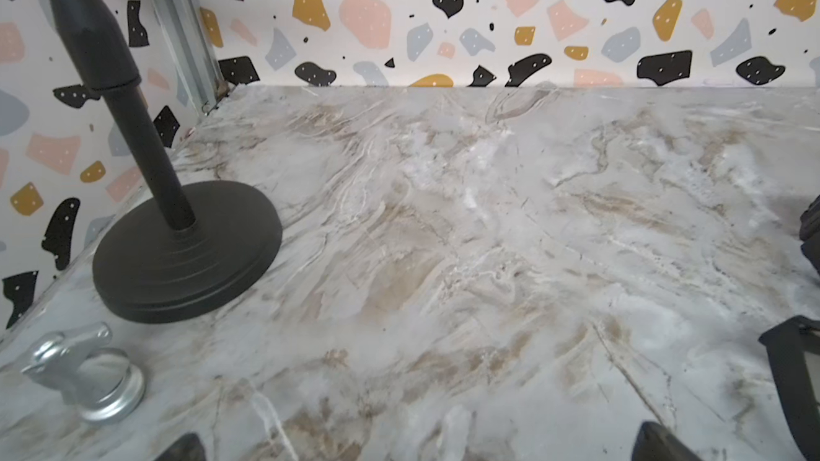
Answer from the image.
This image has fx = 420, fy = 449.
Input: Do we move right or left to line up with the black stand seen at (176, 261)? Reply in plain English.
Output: Compared with the jaws, the black stand seen at (176, 261) is off to the left.
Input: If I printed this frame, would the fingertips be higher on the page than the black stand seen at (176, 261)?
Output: No.
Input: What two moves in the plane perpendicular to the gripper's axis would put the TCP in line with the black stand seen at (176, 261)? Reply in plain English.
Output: To center the black stand seen at (176, 261) on the tool axis, the gripper moves 14.3 cm left and 5.0 cm down.
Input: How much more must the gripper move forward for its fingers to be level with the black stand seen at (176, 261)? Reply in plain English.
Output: Depth-wise, along the approach, the black stand seen at (176, 261) lies in front of the fingers by 15.3 cm.
